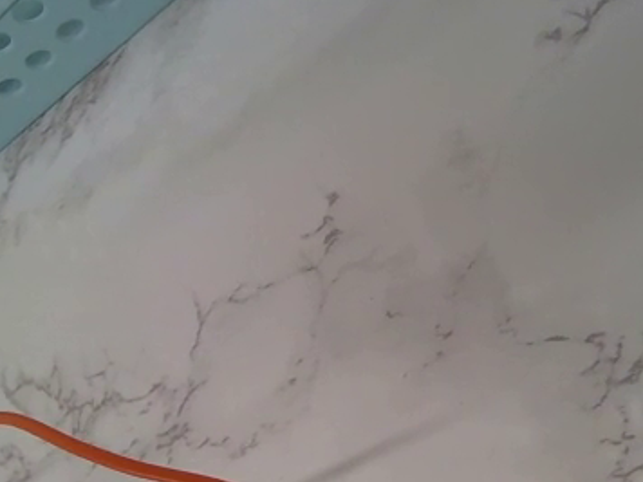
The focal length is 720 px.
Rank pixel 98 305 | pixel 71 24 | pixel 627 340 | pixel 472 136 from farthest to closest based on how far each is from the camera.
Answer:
1. pixel 98 305
2. pixel 71 24
3. pixel 472 136
4. pixel 627 340

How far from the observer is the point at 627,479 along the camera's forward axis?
152mm

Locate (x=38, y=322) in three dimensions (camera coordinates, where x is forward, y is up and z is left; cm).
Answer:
(24.5, -2.9, 9.9)

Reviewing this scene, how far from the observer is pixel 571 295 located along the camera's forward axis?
16.2 centimetres

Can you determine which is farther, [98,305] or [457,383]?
[98,305]

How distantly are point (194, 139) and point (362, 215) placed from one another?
0.205 feet

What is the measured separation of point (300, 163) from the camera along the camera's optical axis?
0.20m

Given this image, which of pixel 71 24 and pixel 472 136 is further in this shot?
pixel 71 24

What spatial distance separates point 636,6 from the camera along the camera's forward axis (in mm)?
164

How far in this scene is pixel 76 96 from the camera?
246 millimetres

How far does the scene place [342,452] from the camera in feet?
0.61

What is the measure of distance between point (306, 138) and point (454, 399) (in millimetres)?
81

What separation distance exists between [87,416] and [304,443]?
0.272 ft

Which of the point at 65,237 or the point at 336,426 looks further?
the point at 65,237

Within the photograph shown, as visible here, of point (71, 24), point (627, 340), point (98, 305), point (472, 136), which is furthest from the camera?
point (98, 305)

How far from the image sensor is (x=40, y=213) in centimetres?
25.0

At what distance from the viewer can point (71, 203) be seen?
0.24m

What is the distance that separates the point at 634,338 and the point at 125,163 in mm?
159

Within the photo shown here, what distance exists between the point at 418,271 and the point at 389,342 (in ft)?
0.06

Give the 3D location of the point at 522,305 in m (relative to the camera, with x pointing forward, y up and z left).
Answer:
(0.167, -0.015, -0.047)

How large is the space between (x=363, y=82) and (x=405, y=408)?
8.6 centimetres

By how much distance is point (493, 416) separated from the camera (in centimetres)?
16.7

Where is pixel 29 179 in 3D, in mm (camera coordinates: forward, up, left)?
(254, 22, 104)
